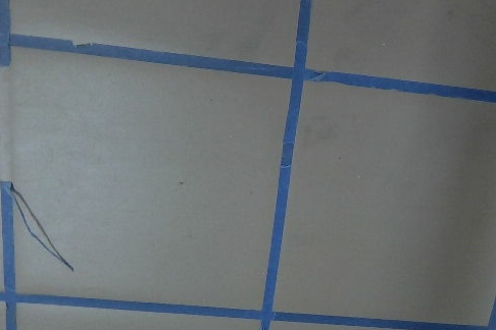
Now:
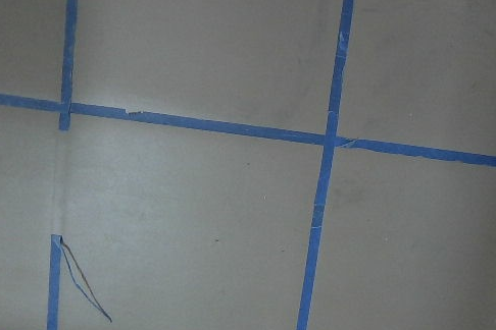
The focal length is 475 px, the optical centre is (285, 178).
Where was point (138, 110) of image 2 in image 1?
[87, 42]
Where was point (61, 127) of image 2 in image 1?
[2, 62]
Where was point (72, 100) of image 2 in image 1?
[12, 31]
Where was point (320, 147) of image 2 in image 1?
[289, 81]
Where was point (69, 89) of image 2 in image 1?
[7, 18]
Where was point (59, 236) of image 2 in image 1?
[9, 183]
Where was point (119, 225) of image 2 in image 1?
[75, 169]
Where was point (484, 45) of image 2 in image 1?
out of view
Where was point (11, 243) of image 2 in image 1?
out of view
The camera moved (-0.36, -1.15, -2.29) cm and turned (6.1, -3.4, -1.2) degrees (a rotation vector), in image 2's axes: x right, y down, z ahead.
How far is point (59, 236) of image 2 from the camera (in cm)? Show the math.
In image 1: (9, 183)
Lens distortion: small
Without the rotation = (9, 183) rotated by (-6.1, 3.4, 1.2) degrees = (43, 228)
Disparity in x = 43 - 59 = -16 px
Pixels from centre = 43 - 285 = -242 px
Depth = (focal length * move right - pixels from centre * move ahead) / disparity = (475 * (-0.36) - (-242) * (-2.29)) / (-16) = (-171 - 554.18) / (-16) = -725.18 / (-16) = 45.3 cm
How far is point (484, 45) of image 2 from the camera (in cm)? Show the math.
In image 1: out of view, so can't triangulate
Estimated depth: about 43.1 cm
